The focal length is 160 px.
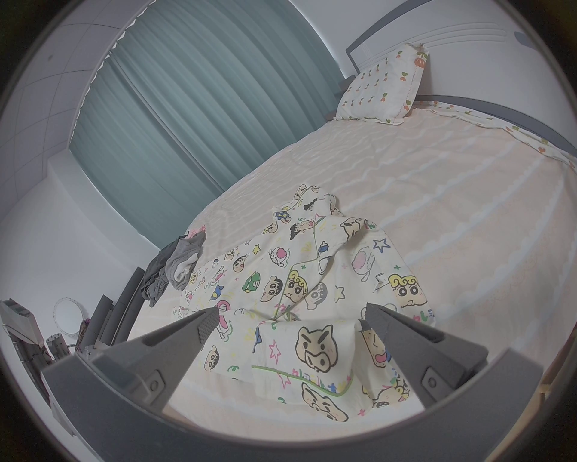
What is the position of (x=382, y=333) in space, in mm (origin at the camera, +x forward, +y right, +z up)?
(68, 52, -56)

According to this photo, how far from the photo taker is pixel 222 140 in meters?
1.348

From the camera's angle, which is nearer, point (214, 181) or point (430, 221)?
point (430, 221)

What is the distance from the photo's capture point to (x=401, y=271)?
15.7cm

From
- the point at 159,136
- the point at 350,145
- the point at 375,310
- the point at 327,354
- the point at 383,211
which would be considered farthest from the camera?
the point at 159,136

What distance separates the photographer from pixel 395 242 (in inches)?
7.57

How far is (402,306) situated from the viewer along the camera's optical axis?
0.133 metres

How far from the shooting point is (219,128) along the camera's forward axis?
127.2cm

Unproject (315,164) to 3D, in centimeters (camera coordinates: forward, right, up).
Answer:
(55.4, 10.1, 25.1)

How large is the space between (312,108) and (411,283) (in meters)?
1.652

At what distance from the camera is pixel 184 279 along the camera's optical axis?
0.511 metres

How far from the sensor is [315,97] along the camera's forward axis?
46.33 inches

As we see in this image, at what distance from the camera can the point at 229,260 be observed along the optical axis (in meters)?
0.409

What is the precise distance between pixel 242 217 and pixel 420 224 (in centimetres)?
55.5

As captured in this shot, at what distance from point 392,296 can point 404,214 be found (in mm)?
133

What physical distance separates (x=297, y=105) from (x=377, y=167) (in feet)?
4.498

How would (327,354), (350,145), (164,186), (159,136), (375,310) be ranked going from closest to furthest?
1. (375,310)
2. (327,354)
3. (350,145)
4. (159,136)
5. (164,186)

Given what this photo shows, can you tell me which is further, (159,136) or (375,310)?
(159,136)

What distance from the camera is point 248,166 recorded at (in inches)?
60.80

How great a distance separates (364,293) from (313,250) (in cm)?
12.1

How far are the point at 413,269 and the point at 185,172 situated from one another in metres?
1.971

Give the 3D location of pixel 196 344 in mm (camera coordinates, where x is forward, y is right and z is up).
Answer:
(62, -47, -58)

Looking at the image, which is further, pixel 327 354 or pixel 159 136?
pixel 159 136
